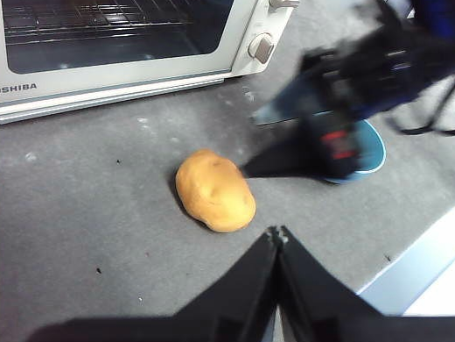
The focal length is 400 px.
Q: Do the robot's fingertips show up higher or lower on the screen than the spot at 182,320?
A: The robot's fingertips are higher in the image.
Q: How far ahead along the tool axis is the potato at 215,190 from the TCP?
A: Still 9.7 in.
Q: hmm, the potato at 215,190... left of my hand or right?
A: I'm going with left.
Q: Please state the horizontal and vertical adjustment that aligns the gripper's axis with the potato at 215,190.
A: It's 2.4 in to the left and 3.7 in down in the gripper's frame.
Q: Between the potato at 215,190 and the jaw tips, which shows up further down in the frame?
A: In the frame, the jaw tips appear further down.
